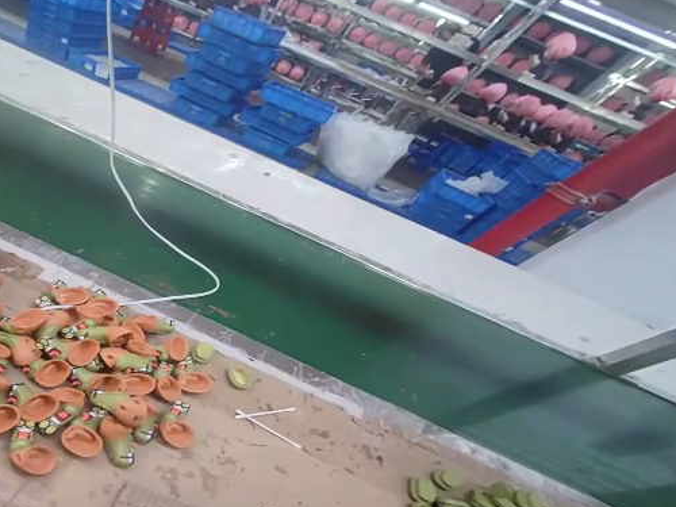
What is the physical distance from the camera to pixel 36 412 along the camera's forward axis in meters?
0.249

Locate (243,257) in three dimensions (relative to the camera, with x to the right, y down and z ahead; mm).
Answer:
(-136, 0, 681)

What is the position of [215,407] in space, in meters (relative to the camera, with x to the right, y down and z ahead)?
(-0.102, 0.192, 0.380)

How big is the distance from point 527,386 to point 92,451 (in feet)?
2.353

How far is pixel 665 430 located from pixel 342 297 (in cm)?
66.8

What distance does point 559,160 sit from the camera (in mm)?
4143

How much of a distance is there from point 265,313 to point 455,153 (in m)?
6.098

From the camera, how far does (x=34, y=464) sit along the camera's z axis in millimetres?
218

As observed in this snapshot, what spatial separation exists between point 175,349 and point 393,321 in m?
0.431

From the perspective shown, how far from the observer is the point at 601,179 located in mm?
2020

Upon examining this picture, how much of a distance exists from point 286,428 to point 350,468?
0.077 m

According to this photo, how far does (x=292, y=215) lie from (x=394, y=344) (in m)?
0.393

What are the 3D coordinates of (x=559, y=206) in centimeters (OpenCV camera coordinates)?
(69.9, -17.9, 205.8)

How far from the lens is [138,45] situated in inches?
173.45

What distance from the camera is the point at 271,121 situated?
3475 mm

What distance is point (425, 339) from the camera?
0.761 meters

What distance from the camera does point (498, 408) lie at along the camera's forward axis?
705mm

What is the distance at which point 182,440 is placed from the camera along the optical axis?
315 millimetres
